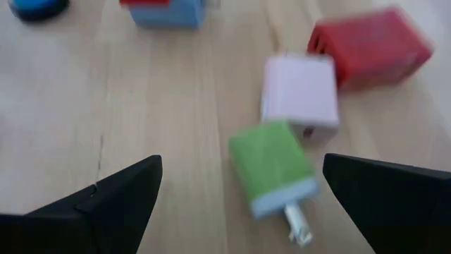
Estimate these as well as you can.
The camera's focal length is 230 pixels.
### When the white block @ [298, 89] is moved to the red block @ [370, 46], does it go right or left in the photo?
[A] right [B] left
A

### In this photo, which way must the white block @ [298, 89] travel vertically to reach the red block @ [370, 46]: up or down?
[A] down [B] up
B

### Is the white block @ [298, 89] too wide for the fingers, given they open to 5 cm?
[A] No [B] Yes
A

